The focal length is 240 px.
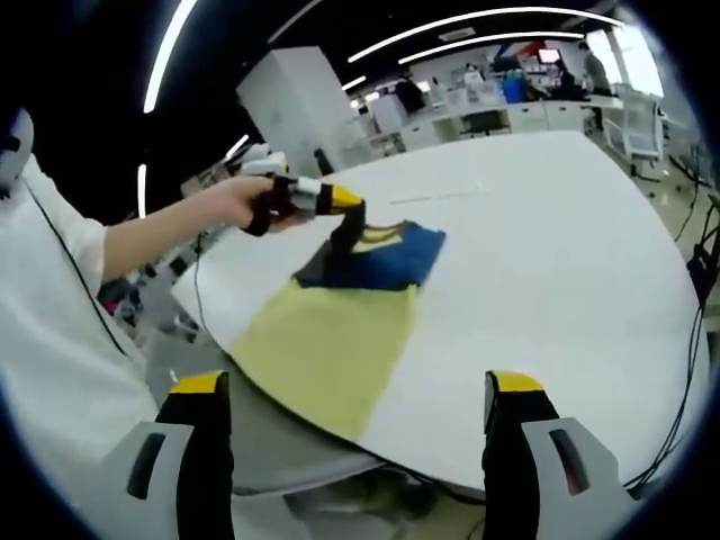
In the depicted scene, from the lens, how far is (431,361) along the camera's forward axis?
263 millimetres

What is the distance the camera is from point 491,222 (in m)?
0.41

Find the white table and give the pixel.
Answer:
[563, 235]

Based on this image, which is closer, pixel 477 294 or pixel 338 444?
pixel 338 444

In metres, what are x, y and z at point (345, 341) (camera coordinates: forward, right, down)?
(0.349, -0.015, 0.107)

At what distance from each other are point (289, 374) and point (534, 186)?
64.5 centimetres

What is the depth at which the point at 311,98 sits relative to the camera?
2506 millimetres

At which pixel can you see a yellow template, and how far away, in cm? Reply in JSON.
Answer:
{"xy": [326, 338], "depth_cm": 37.2}

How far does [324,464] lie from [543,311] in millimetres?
322

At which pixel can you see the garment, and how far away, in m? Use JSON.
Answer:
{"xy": [389, 255], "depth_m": 0.464}

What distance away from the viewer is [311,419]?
0.26 m

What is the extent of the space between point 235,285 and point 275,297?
0.31 metres

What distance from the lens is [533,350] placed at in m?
0.20

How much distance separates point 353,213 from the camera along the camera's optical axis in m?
0.35

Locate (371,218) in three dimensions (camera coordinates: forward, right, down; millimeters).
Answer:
(650, 43, -143)

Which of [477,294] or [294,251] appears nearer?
[477,294]

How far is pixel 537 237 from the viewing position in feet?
1.03

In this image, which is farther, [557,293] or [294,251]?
[294,251]

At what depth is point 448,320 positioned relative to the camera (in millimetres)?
296

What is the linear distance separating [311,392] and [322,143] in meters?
3.06
